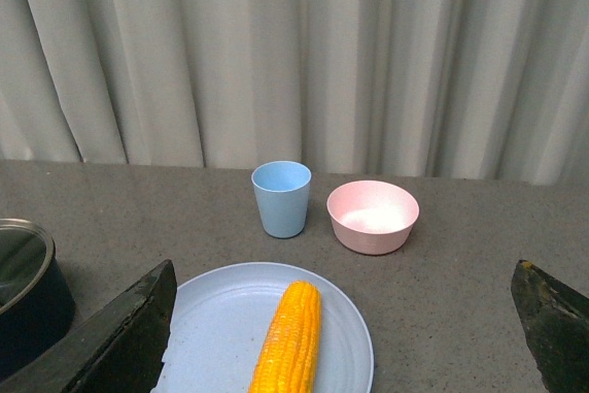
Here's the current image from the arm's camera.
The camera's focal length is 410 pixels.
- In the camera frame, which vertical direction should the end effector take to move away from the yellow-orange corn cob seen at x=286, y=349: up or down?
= up
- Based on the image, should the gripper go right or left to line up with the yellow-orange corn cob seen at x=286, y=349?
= left
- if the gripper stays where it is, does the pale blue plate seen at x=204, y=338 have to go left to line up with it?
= No.
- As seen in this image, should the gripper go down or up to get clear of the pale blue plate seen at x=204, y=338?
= up
